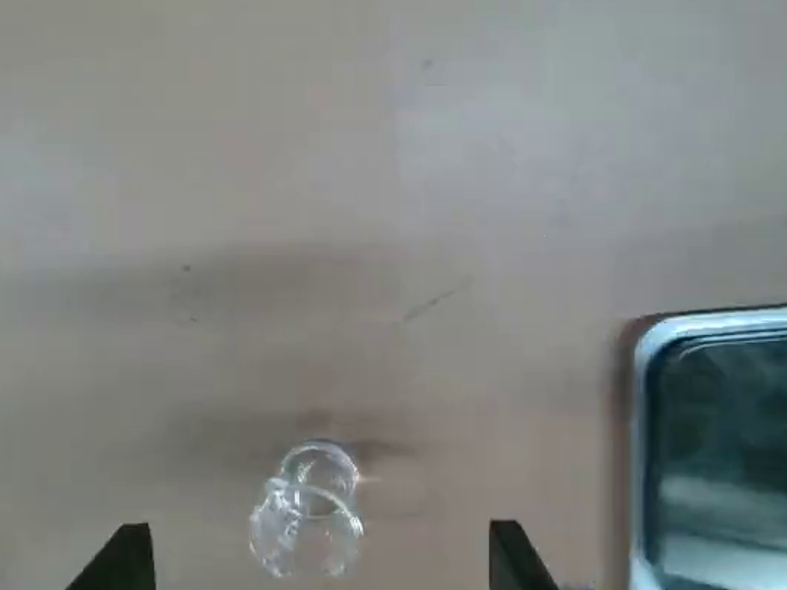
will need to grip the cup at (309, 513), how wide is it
57 millimetres
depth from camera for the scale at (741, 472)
272 millimetres
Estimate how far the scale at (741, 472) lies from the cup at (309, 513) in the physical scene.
219 millimetres
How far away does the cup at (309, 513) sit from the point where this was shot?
319 millimetres
